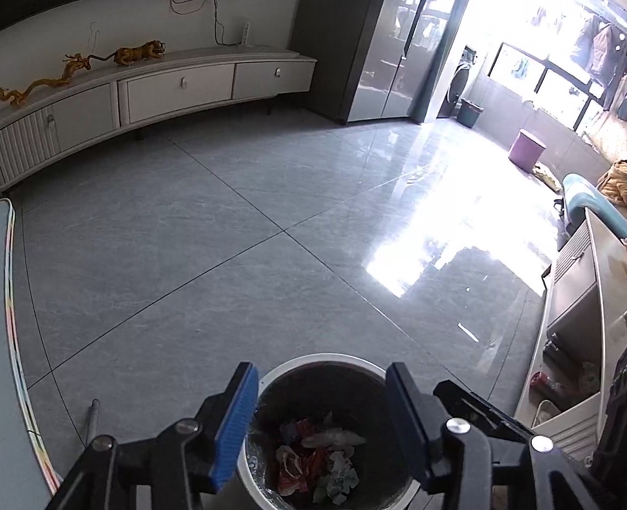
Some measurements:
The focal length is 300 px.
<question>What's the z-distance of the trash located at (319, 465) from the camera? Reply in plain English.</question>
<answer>Somewhere near 16.9 inches.</answer>
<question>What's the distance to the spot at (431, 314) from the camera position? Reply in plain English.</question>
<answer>Its depth is about 33.8 inches.</answer>
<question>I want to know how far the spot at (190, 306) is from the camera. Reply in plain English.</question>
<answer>Roughly 27.9 inches from the viewpoint.</answer>
